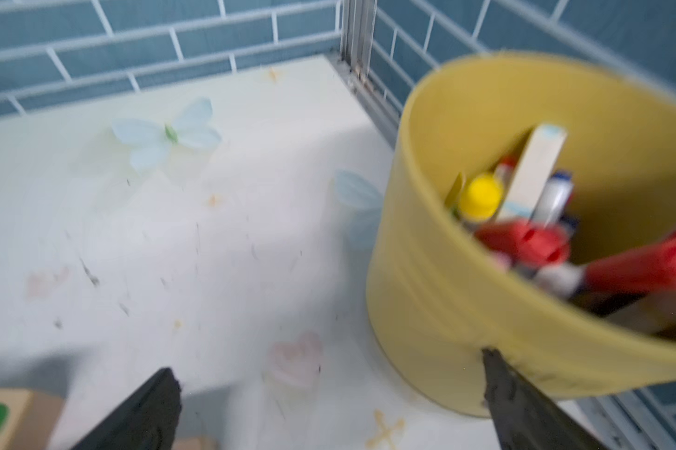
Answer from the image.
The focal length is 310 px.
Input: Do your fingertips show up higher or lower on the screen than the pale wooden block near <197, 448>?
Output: higher
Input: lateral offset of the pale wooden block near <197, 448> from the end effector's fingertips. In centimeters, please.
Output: 6.5 to the left
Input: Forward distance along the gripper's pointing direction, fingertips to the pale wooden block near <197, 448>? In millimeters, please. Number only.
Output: 22
